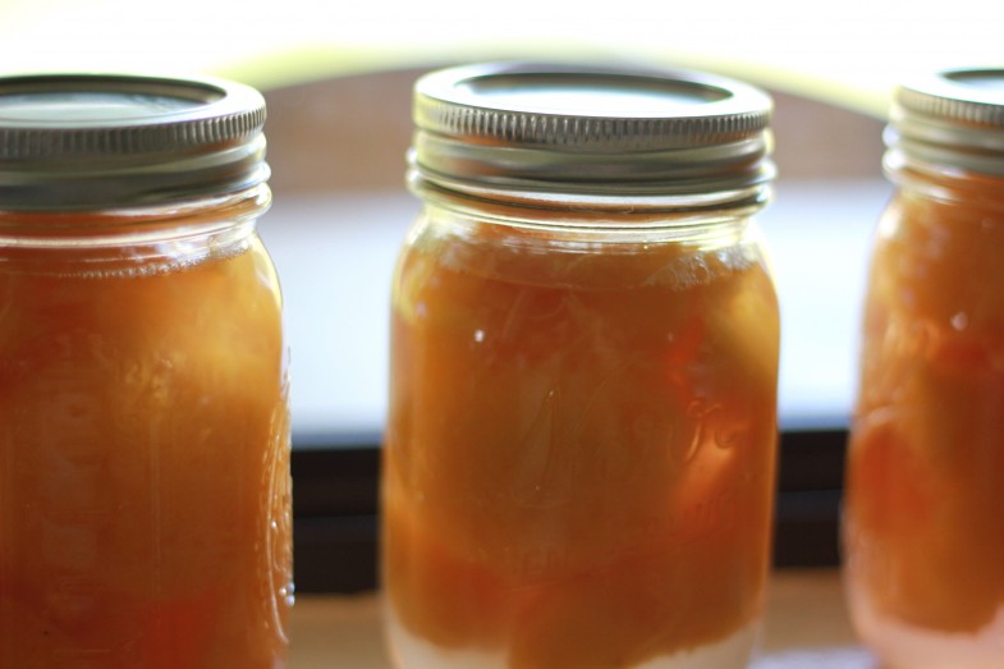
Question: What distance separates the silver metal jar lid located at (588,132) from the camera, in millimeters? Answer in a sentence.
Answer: The distance between the lens and the silver metal jar lid located at (588,132) is 396 mm.

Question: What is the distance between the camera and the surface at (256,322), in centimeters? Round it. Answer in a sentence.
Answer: Looking through the camera, the surface at (256,322) is about 41 cm away.

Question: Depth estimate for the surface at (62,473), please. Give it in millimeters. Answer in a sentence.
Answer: The surface at (62,473) lies at roughly 384 mm from the camera.

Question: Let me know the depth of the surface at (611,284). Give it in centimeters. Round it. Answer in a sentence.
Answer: The surface at (611,284) is at a depth of 41 cm.

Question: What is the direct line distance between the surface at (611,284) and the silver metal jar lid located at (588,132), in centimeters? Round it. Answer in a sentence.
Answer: Taking depth into account, the surface at (611,284) and the silver metal jar lid located at (588,132) are 3 cm apart.

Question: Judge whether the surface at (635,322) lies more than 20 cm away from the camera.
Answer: Yes

